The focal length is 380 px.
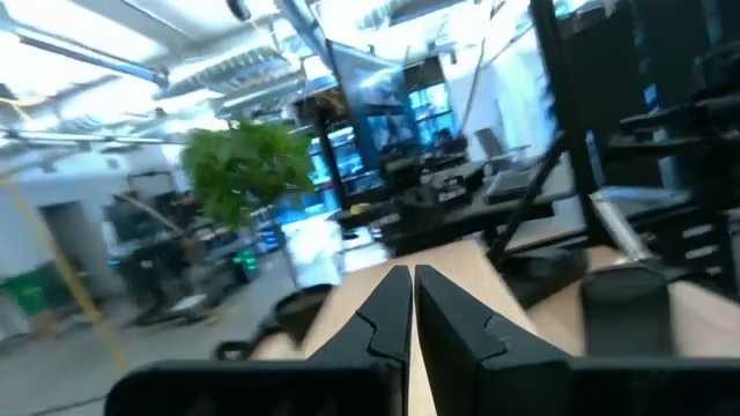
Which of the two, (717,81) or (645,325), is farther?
(717,81)

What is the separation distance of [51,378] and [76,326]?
1.951 meters

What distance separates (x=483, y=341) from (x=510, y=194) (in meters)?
1.061

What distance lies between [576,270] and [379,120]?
2.768ft

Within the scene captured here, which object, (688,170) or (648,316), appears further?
(688,170)

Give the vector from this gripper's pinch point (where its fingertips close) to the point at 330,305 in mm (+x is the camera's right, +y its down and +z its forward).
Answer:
(-62, 93, 341)

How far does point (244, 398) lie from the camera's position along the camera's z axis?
35 mm

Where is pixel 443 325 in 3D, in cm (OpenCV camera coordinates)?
(1.3, 2.1, 7.1)

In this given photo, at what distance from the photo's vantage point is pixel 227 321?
3659mm

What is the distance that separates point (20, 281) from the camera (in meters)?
4.714

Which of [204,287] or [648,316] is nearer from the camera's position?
[648,316]

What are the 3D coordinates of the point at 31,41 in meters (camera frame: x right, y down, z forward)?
(-3.061, -1.537, 3.334)

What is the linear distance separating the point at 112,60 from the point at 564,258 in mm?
4974

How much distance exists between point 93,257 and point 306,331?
5393 millimetres

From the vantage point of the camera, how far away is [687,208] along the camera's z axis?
2.351 feet

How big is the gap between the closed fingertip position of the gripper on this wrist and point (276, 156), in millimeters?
530

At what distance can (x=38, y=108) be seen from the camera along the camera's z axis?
14.249 ft

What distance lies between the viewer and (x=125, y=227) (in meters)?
3.943

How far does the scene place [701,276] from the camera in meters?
0.528

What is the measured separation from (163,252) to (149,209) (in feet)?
1.591

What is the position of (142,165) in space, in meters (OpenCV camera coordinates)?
(-3.044, -0.614, 4.915)

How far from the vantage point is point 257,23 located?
4.157m

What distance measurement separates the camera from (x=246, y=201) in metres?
0.604

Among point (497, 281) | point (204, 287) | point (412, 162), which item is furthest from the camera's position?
point (204, 287)

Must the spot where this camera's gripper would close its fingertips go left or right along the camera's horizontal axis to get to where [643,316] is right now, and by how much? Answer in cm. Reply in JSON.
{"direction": "right", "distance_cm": 31.1}

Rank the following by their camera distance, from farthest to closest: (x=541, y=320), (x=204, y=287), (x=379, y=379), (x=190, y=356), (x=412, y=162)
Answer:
(x=204, y=287)
(x=190, y=356)
(x=412, y=162)
(x=541, y=320)
(x=379, y=379)

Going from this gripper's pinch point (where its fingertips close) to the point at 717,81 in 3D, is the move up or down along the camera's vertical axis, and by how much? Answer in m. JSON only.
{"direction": "up", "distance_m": 0.234}
